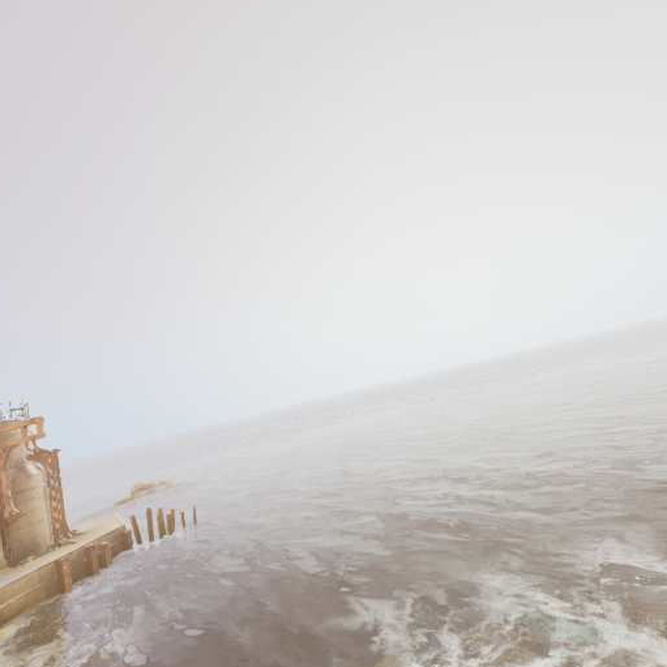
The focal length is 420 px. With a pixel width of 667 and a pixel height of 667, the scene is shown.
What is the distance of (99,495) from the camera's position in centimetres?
6399

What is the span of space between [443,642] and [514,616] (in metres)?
1.97

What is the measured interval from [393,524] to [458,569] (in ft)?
20.8

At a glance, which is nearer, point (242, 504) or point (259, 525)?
point (259, 525)

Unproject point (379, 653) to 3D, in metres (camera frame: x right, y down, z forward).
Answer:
(1.13, 8.46, 11.40)

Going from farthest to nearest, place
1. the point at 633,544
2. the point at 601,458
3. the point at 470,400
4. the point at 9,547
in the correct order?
1. the point at 470,400
2. the point at 601,458
3. the point at 9,547
4. the point at 633,544

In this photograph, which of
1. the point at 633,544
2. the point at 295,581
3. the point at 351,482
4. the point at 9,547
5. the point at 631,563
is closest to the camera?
the point at 631,563

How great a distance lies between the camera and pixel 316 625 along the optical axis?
13353 mm

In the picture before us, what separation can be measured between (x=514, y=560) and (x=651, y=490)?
788 centimetres

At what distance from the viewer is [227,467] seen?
6062 centimetres

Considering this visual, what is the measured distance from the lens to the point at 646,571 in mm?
12731

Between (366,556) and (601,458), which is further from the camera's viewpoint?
(601,458)

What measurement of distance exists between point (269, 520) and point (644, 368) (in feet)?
197

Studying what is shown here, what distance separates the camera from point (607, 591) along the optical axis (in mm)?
11667

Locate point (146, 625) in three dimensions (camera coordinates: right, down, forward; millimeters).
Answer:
(-7211, 11204, 15755)

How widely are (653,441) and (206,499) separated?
34.6 m

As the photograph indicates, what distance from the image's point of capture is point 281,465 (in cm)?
5054

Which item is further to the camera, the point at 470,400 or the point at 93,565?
the point at 470,400

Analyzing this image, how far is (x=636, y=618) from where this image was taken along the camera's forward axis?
10.1 metres

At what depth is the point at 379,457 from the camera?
40.6 metres

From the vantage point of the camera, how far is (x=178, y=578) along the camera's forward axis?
65.6 feet

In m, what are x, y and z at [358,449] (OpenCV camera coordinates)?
(2.56, 13.40, 48.74)

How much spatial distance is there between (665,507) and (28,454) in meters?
29.4
